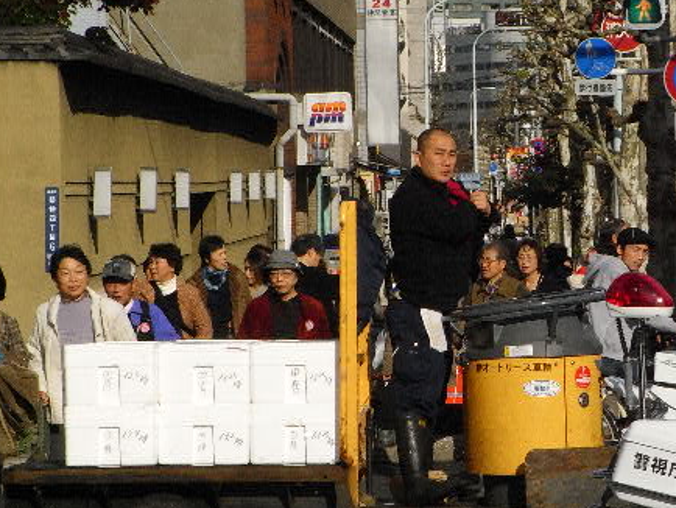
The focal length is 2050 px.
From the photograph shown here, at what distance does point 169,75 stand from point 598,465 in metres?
16.4

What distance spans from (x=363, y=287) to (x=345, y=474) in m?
0.98

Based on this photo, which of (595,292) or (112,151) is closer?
(595,292)

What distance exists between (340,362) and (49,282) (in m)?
10.5

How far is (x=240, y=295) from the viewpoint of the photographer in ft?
57.4

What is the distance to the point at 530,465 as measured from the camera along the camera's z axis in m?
9.81

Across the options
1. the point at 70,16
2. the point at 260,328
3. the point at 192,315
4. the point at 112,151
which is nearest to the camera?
the point at 260,328

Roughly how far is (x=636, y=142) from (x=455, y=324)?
32.8 m

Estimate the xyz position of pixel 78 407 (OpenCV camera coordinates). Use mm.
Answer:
(-1317, 779, 10419)

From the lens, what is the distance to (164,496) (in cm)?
1052

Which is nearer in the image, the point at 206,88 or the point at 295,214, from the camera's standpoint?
the point at 206,88

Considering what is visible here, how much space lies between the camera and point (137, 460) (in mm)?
10429

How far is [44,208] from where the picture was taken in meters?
20.1

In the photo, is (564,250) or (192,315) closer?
(192,315)

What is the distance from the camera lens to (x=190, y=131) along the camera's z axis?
30665 mm

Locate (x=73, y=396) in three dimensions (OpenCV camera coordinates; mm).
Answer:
(-1341, 724, 10418)

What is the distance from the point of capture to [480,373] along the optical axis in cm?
1024

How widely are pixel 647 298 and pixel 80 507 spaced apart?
10.5ft

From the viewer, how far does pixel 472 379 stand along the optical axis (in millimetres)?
10304

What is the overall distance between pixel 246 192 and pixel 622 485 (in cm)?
3118

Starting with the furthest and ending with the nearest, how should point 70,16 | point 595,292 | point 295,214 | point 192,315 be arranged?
point 295,214 → point 70,16 → point 192,315 → point 595,292

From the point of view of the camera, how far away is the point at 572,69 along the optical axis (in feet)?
174

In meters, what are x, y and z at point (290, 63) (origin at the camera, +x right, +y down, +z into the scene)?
(-1.09, -4.39, 47.00)
